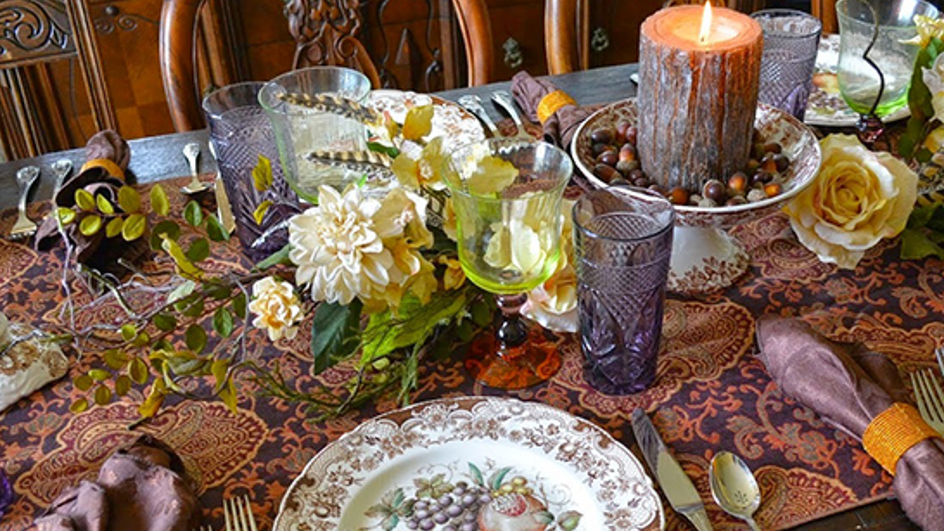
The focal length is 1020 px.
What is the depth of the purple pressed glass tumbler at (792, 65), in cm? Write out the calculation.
Opposite edges: (794, 10), (794, 117)
Actual size: about 11.4 cm
Size in the image = 117 - 10 = 107 px
Distance from the camera = focal length * actual size / size in the image = 1020 * 11.4 / 107 = 108.7 cm
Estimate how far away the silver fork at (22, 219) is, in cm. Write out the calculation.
Opposite edges: (30, 166), (21, 240)
Actual size: about 8.2 cm
Size in the image = sqrt((30 - 21)^2 + (240 - 166)^2) = 75 px
Distance from the camera = focal length * actual size / size in the image = 1020 * 8.2 / 75 = 111.5 cm
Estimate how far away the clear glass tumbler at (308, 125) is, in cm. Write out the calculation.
Opposite edges: (313, 67), (313, 202)
Actual size: about 12.9 cm
Size in the image = 202 - 67 = 135 px
Distance from the camera = focal length * actual size / size in the image = 1020 * 12.9 / 135 = 97.5 cm
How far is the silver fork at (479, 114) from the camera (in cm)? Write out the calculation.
Opposite edges: (461, 96), (497, 134)
Actual size: about 6.3 cm
Size in the image = sqrt((497 - 461)^2 + (134 - 96)^2) = 52 px
Distance from the camera = focal length * actual size / size in the image = 1020 * 6.3 / 52 = 123.6 cm
